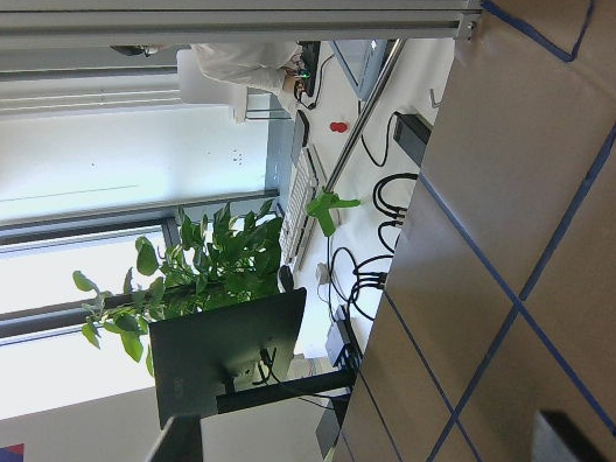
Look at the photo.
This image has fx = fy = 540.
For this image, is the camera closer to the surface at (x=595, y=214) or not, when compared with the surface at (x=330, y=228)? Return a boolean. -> true
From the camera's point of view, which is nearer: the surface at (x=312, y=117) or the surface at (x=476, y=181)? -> Looks like the surface at (x=476, y=181).
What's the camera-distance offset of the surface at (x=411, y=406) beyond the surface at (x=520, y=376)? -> Depth difference is 27.2 centimeters.
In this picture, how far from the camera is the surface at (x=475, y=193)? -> Roughly 62.9 centimeters.
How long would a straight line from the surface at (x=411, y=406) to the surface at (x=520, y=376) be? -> It's about 30.7 centimeters.
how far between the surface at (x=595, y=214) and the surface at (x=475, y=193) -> ~17.1 centimeters
